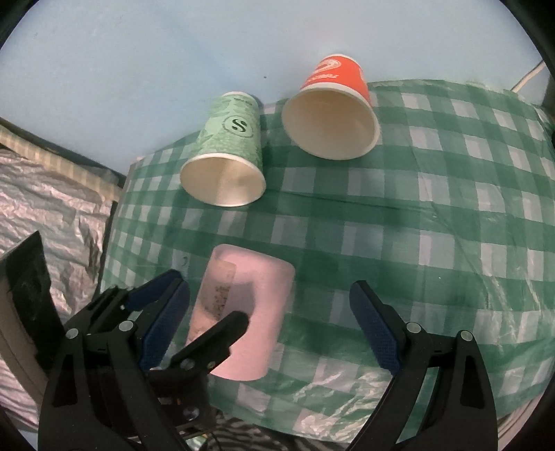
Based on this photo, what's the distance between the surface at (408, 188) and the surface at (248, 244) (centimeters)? 16.8 cm
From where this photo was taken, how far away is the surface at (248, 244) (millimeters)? 222 mm
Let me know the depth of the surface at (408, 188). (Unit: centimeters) 16.4 cm
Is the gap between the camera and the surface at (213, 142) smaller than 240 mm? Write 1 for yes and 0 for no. 1
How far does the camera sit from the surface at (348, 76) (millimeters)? 147 mm
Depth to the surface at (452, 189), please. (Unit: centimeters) 14.2 cm
